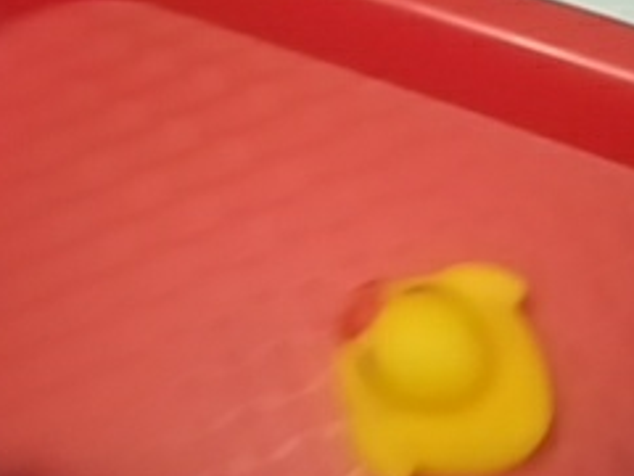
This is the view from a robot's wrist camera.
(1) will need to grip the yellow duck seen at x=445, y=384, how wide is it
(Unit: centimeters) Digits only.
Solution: 3.2
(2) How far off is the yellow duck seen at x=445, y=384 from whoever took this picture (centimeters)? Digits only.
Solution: 12.6
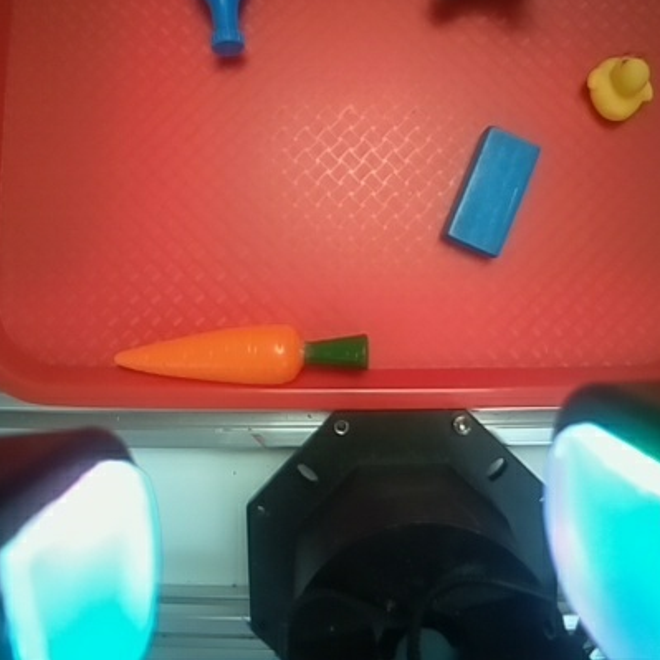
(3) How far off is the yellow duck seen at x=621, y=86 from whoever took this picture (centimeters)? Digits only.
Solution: 28.1
